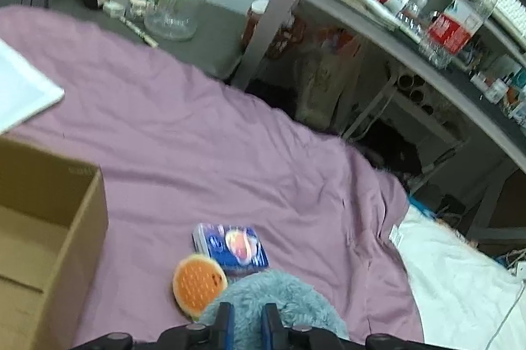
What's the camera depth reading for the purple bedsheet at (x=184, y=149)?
451 millimetres.
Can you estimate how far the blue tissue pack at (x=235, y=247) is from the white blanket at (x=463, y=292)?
452 millimetres.
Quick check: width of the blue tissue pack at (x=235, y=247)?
77 millimetres.
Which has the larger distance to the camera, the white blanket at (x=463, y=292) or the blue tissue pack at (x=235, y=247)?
The white blanket.
